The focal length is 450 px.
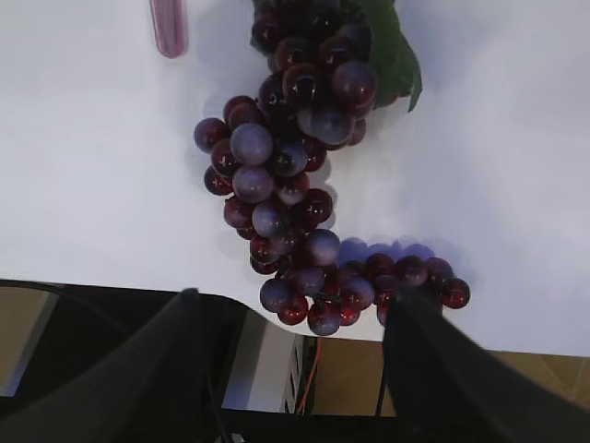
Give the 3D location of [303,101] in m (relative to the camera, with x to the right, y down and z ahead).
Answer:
(0.003, -0.043, 0.187)

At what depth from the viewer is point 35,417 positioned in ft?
0.215

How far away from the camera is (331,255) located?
22.7 centimetres

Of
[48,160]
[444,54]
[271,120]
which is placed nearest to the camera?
[271,120]

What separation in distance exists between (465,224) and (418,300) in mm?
184

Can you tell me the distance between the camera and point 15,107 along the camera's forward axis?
0.854ft

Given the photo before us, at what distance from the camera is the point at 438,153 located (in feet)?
0.860

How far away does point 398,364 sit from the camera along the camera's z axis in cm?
10.7

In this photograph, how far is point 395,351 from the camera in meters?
0.109

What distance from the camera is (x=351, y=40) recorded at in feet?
0.628

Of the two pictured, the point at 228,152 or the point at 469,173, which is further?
the point at 469,173

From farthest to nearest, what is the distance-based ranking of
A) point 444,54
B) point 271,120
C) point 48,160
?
point 48,160 > point 444,54 > point 271,120

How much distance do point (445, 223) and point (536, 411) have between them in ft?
0.710

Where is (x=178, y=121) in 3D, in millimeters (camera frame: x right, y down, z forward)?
(-68, -47, 260)

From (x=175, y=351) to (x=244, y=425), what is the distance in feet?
1.001

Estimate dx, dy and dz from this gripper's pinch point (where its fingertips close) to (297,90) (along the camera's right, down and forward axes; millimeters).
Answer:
(1, -72, 65)

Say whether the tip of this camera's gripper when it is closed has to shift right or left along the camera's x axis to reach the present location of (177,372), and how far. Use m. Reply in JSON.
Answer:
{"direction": "left", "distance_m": 0.024}

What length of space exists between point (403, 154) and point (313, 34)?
0.090 meters

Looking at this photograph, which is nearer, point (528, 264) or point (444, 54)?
point (444, 54)

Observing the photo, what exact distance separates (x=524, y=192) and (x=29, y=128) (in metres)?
0.290

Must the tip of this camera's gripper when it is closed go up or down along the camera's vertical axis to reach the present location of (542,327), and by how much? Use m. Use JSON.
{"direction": "down", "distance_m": 0.054}

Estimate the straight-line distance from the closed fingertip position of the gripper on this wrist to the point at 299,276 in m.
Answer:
0.119

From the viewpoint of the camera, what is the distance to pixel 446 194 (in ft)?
0.882

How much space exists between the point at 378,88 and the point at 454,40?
0.082m

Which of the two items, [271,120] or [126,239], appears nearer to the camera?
[271,120]

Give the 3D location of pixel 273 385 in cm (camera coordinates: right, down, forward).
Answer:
(-3.6, 27.1, 68.2)

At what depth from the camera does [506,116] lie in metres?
0.255
